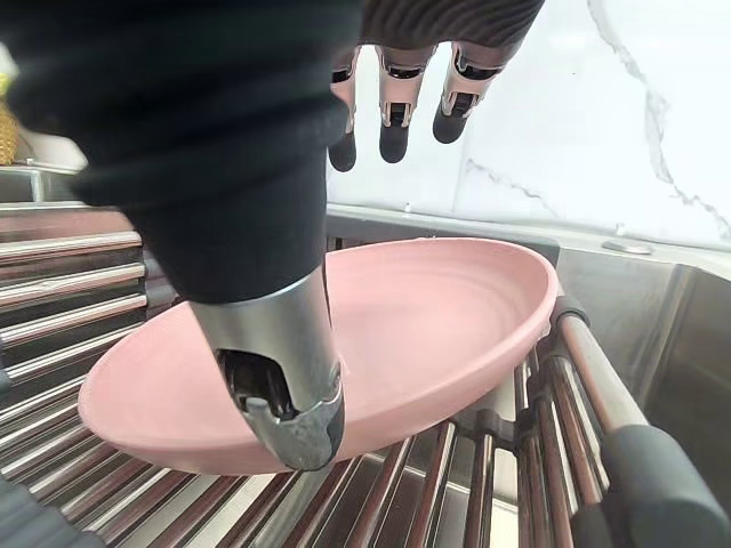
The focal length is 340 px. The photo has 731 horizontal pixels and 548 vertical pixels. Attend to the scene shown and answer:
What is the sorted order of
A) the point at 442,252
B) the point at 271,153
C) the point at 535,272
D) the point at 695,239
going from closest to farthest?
1. the point at 271,153
2. the point at 535,272
3. the point at 442,252
4. the point at 695,239

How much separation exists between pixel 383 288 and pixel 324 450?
0.534ft

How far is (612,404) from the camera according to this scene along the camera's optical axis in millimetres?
82

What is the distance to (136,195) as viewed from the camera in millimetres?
43

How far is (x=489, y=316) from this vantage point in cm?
16.6

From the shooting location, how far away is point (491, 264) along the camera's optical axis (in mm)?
190

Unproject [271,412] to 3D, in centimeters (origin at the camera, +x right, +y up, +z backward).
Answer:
(-1.6, -2.4, -6.5)

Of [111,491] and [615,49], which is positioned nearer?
[111,491]

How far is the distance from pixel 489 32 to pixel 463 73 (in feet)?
0.199

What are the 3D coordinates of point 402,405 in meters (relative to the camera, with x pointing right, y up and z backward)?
(0.011, -0.029, -0.085)

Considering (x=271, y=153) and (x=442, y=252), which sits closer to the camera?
(x=271, y=153)

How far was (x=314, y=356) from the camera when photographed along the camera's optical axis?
2.53 inches

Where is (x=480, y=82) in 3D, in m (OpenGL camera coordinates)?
(0.049, 0.081, -0.136)

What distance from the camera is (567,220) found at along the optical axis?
0.354 metres

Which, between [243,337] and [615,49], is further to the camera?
[615,49]

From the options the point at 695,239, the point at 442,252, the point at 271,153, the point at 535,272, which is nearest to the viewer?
the point at 271,153

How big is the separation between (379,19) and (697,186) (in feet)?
1.274

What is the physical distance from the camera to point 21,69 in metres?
0.038

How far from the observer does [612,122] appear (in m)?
0.334

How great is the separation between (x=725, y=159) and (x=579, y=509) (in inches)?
15.56

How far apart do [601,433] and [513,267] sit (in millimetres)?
108

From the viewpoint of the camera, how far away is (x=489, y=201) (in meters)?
0.384

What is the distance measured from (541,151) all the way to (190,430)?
15.59 inches
